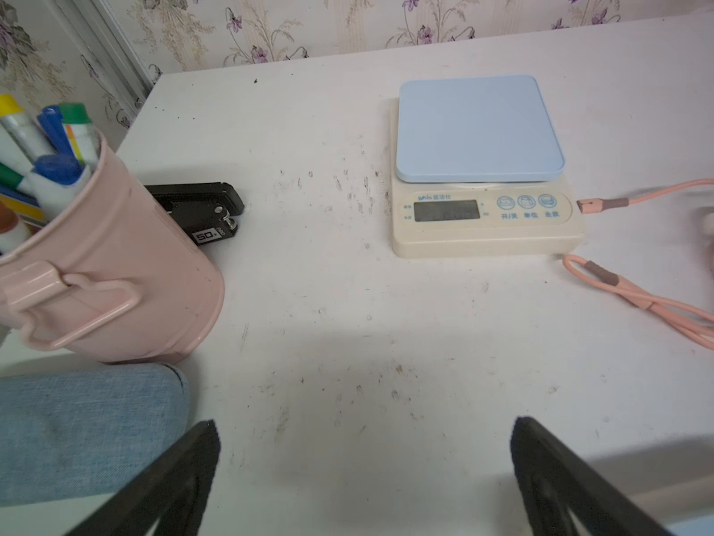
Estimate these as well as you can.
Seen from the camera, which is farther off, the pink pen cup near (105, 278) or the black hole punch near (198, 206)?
The black hole punch
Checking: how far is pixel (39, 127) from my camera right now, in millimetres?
138mm
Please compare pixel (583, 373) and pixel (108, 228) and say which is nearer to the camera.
Pixel (108, 228)
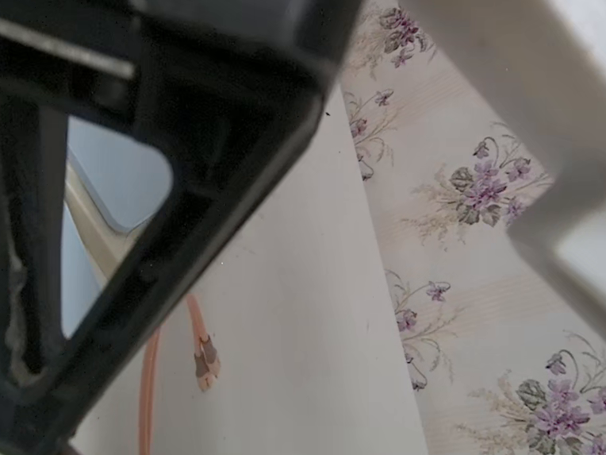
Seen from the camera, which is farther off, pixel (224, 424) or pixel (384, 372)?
Pixel (384, 372)
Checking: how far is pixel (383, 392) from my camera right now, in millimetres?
547mm
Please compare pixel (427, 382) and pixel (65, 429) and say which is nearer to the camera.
Pixel (65, 429)
